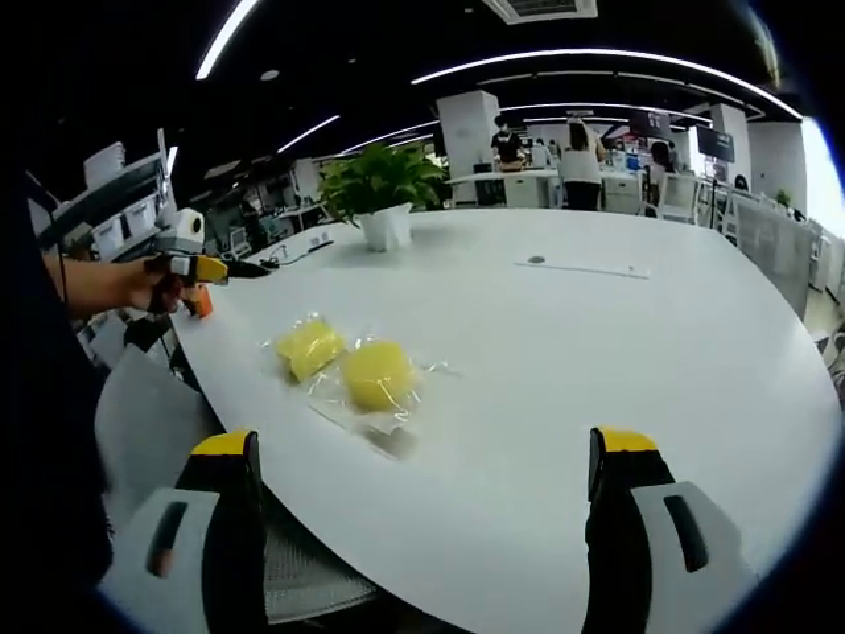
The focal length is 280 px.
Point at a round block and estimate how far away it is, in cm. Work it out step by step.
Position in the image: (376, 374)
Endpoints: (349, 391), (409, 360)
Size in pixels = sqrt((409 - 349)^2 + (391 - 360)^2) = 68 px
True size ≈ 7.5 cm
Distance from the camera = focal length * true size / size in pixels = 280 * 7.5 / 68 = 30.9 cm
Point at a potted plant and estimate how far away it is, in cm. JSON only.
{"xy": [383, 185], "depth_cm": 68.5}
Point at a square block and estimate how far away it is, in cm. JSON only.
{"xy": [309, 348], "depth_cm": 36.8}
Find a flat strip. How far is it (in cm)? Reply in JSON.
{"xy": [581, 268], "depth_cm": 49.3}
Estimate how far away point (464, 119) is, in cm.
450.7
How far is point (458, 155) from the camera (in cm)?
494.1
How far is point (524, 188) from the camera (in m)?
2.790
